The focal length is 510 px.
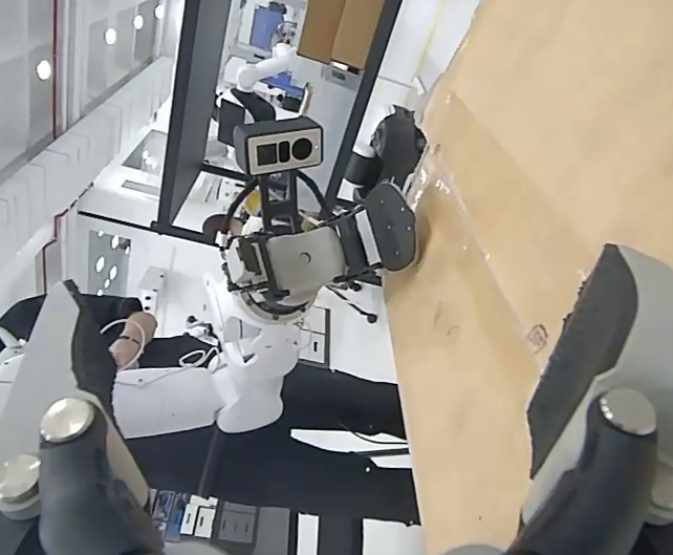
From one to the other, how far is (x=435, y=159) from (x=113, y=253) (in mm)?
4752

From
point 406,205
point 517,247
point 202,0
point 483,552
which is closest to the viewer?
point 483,552

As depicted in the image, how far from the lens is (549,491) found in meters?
0.073

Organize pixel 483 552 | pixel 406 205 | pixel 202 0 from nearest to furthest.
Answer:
pixel 483 552
pixel 406 205
pixel 202 0

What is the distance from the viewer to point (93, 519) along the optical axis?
0.070 meters

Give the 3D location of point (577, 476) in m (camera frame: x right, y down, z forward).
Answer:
(0.032, 0.027, 0.069)

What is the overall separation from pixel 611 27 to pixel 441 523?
0.700ft

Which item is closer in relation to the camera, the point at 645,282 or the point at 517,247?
the point at 645,282

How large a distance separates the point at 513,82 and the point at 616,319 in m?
0.192

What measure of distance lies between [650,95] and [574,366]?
0.363 ft

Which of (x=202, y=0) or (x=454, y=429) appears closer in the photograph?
(x=454, y=429)

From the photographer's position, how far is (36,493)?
8.1 centimetres

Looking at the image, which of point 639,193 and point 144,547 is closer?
point 144,547

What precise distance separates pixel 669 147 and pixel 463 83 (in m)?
0.187

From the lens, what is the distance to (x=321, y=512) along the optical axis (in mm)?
947

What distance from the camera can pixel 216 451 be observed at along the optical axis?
0.911 m

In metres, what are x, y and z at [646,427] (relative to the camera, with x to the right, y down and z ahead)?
(0.043, 0.022, 0.071)

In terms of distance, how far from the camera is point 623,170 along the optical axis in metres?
0.155

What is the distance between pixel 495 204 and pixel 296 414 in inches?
31.96

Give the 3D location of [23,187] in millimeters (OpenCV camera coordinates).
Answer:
(-2591, -709, 4207)

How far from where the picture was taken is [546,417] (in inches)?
3.44

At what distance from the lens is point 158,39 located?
5.425 meters

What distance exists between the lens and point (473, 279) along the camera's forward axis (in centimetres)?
25.0
